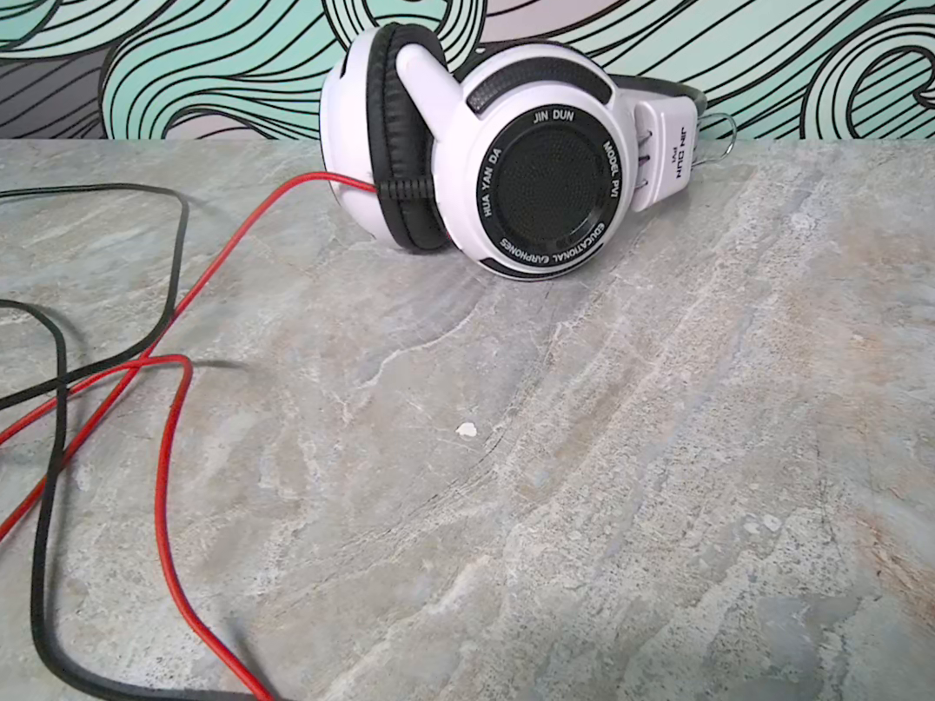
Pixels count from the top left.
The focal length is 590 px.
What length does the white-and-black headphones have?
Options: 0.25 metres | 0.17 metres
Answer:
0.17 metres
